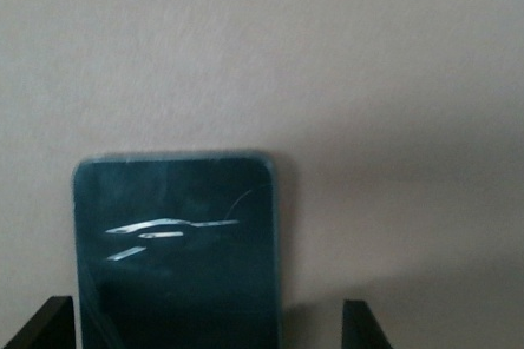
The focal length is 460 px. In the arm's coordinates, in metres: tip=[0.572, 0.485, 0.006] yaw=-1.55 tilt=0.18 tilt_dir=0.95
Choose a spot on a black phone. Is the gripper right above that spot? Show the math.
Black phone: at (178, 267)
Where the gripper would land: (212, 310)
Offset right in the picture ≈ -0.013 m
Offset up in the picture ≈ 0.015 m
Picture right, in the arm's axes = (cos(yaw), sin(yaw)) = (cos(-1.55), sin(-1.55)) = (0.021, -1.000)
Picture up, in the arm's axes = (-sin(yaw), cos(yaw)) = (1.000, 0.021)
Move = offset right · picture right + offset up · picture up = -0.013 · (0.021, -1.000) + 0.015 · (1.000, 0.021) = (0.015, 0.013) m
Goal = tip + move = (0.572, 0.485) + (0.015, 0.013) = (0.587, 0.498) m
Distance to move = √(0.015² + 0.013²) = 0.01985 m
Lined up (within 0.02 m)? 0.01985 < 0.02, so yes
